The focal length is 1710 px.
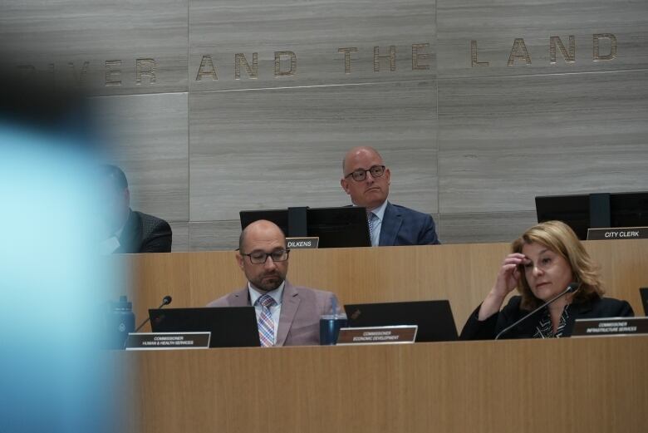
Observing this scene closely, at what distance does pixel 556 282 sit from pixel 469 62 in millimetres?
5553

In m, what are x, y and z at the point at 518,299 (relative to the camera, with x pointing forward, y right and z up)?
(6.52, 0.74, -0.32)

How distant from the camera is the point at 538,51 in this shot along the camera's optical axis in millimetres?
11555

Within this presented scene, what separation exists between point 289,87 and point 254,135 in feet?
1.38

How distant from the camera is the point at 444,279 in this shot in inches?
302

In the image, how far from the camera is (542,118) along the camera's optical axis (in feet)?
37.9

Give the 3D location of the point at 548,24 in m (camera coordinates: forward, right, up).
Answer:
(11.54, 1.51, 1.29)

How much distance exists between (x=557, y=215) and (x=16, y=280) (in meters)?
7.16

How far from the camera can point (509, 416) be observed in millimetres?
4231

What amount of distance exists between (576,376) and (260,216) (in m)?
4.16

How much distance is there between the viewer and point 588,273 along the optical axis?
6192 millimetres

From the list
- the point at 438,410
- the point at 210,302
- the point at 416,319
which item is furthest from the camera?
the point at 210,302

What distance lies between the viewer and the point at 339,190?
469 inches

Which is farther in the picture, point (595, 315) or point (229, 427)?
point (595, 315)

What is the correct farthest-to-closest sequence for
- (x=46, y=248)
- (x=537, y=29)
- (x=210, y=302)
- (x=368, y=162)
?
(x=537, y=29) → (x=368, y=162) → (x=210, y=302) → (x=46, y=248)

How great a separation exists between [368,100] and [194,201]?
1.42m

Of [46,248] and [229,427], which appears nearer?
[46,248]

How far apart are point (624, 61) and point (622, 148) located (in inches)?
22.9

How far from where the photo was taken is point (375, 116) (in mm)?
11789

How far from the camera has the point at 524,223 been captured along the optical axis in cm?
1149

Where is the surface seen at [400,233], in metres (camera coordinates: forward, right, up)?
(8.97, 0.40, -0.09)

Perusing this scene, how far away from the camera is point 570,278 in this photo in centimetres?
626
